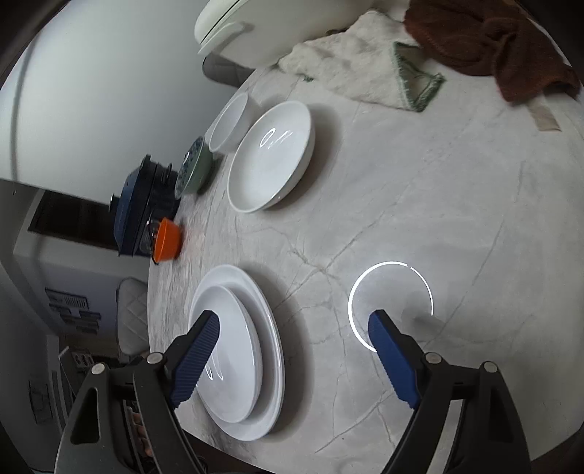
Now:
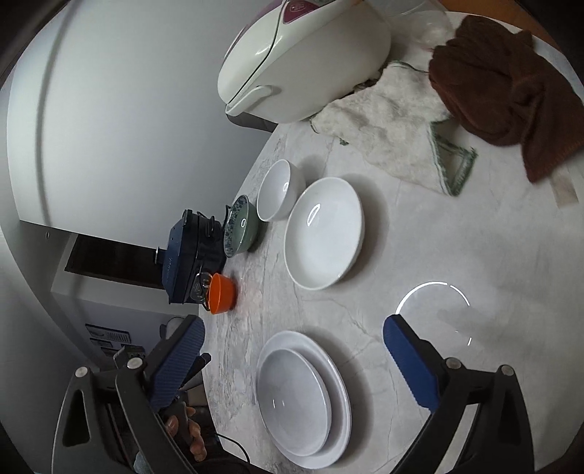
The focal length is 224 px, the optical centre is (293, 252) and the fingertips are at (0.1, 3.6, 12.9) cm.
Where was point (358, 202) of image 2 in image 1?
[309, 115]
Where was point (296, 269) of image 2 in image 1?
[237, 195]
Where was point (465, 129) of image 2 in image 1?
[435, 60]
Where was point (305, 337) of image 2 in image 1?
[239, 271]
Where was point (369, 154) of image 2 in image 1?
[330, 81]
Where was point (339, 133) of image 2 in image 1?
[304, 68]
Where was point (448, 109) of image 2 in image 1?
[418, 43]
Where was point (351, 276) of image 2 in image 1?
[294, 199]
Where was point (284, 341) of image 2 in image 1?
[218, 277]
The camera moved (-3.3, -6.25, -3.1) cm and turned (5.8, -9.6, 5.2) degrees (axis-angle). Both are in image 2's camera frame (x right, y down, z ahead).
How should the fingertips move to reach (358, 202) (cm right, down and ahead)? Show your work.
Same point in image 1: (309, 115)
Lens distortion: too large to triangulate
Depth by eye: about 23.2 cm
Right of the camera: about 7.1 cm
Down from the camera: about -5.4 cm
From the fingertips = (right, down, depth) - fingertips = (7.1, -5.4, 23.2) - (0.1, 3.6, 12.9) = (7.0, -9.0, 10.3) cm
If I closed now, would that point be between the fingertips? no
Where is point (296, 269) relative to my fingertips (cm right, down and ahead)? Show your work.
Same point in image 1: (237, 195)
Lens distortion: small
With the camera's turn undone = (237, 195) rotated by (-5.8, 9.6, -5.2) degrees = (273, 223)
Shift in y = 223 - 269 = -46 px
Pixels from centre = 223 - 252 = -29 px
Depth = (focal length * move down - pixels from centre * move ahead) / shift = (224 * (-6.25) - (-29) * (-3.1)) / (-46) = (-1400 - 89.9) / (-46) = -1489.9 / (-46) = 32.4 cm
Right of the camera = (x - centre x) * depth / focal length = (296 - 293) * 32.4 / 224 = 0.4 cm
Down from the camera = (y - centre y) * depth / focal length = (269 - 252) * 32.4 / 224 = 2.5 cm
From the fingertips = (right, down, depth) - fingertips = (0.4, 2.5, 32.4) - (0.1, 3.6, 12.9) = (0.3, -1.1, 19.5) cm
If I closed now, would that point be between the fingertips? no
